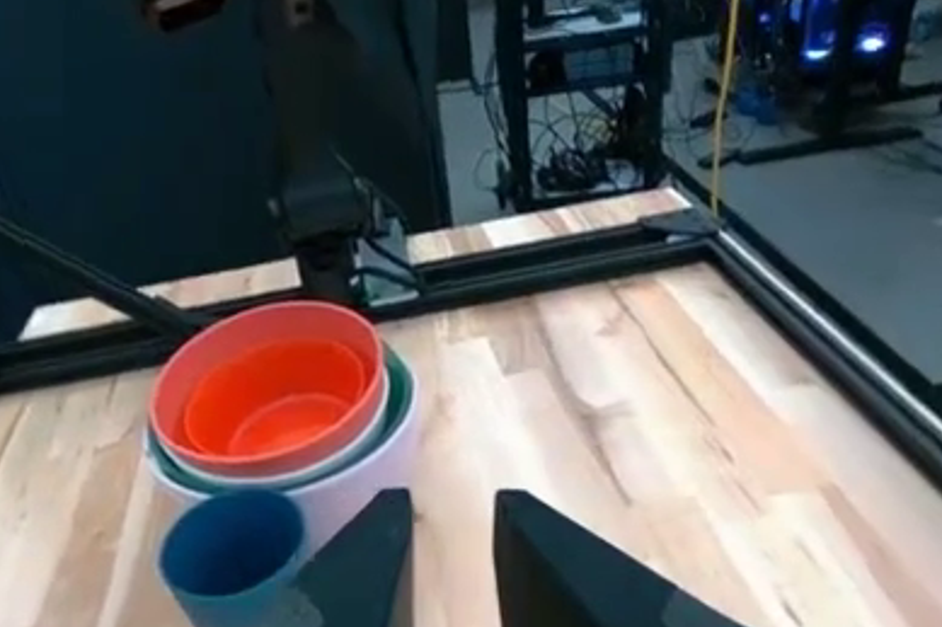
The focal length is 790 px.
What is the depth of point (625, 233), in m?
0.802
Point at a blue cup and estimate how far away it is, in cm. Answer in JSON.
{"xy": [231, 555], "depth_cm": 43.4}
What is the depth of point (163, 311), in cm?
74.4
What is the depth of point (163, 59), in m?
1.387
